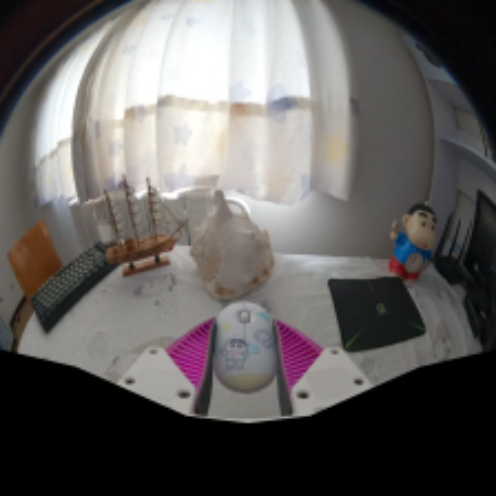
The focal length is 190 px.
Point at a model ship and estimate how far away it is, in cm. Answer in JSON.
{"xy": [140, 253], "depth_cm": 40.4}
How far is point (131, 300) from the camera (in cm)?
34.9
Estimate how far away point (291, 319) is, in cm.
33.9
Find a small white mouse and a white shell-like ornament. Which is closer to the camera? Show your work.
Small white mouse: pixel (244, 359), depth ≈ 10.4 cm
White shell-like ornament: pixel (233, 257), depth ≈ 35.8 cm
Comparison: 10.4 < 35.8
Closer to the camera: small white mouse
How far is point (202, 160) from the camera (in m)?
0.637
